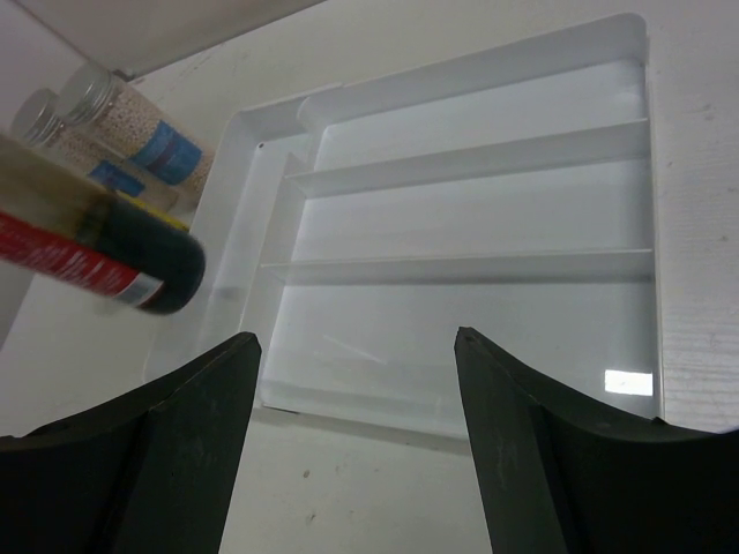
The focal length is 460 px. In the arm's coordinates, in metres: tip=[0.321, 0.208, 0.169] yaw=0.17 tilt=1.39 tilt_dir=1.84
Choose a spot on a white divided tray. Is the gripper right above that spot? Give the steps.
White divided tray: pixel (383, 214)
Where the gripper would land: (488, 417)
Offset right in the image ≈ -0.058 m
Offset up in the image ≈ 0.158 m
Image right, in the arm's axes = (cos(yaw), sin(yaw)) = (cos(0.17), sin(0.17)) = (0.986, 0.169)
Image up, in the arm's axes = (-sin(yaw), cos(yaw)) = (-0.169, 0.986)
Move = offset right × image right + offset up × image up = -0.058 × (0.986, 0.169) + 0.158 × (-0.169, 0.986) = (-0.084, 0.146) m
Goal = tip + move = (0.321, 0.208) + (-0.084, 0.146) = (0.237, 0.354) m
Distance to move = √((-0.084)² + 0.146²) = 0.168 m
Lined up (within 0.02 m)? 0.168 ≥ 0.02, so no
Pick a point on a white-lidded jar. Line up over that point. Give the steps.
White-lidded jar: pixel (37, 126)
Where the gripper would land: (488, 417)
Offset right in the image ≈ -0.323 m
Offset up in the image ≈ 0.258 m
Image right, in the arm's axes = (cos(yaw), sin(yaw)) = (cos(0.17), sin(0.17)) = (0.986, 0.169)
Image up, in the arm's axes = (-sin(yaw), cos(yaw)) = (-0.169, 0.986)
Move = offset right × image right + offset up × image up = -0.323 × (0.986, 0.169) + 0.258 × (-0.169, 0.986) = (-0.362, 0.200) m
Goal = tip + move = (0.321, 0.208) + (-0.362, 0.200) = (-0.041, 0.408) m
Distance to move = √((-0.362)² + 0.200²) = 0.414 m
Lined up to begin with (within 0.02 m)? 0.414 ≥ 0.02, so no
